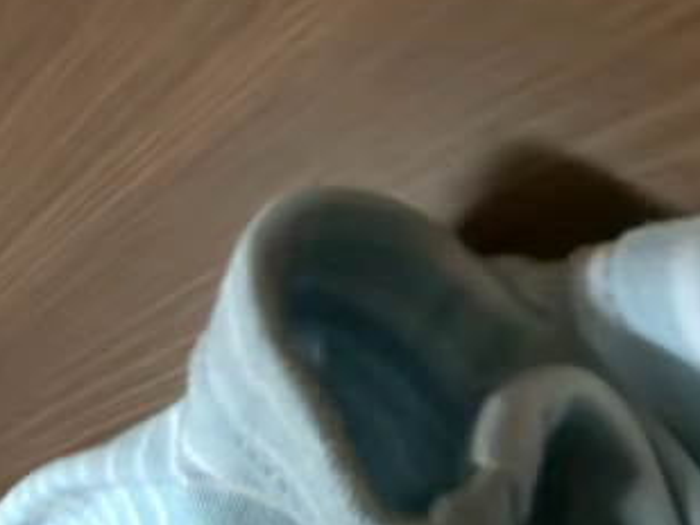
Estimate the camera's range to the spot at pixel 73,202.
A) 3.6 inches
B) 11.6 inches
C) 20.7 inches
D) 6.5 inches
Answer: D
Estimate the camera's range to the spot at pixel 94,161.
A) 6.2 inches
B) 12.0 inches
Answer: A
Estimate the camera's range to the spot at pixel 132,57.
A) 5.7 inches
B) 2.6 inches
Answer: A
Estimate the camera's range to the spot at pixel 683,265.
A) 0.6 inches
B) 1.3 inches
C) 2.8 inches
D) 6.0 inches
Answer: C
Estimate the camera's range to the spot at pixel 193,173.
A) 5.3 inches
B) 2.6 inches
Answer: A
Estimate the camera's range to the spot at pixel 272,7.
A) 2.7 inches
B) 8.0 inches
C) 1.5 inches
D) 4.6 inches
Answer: D
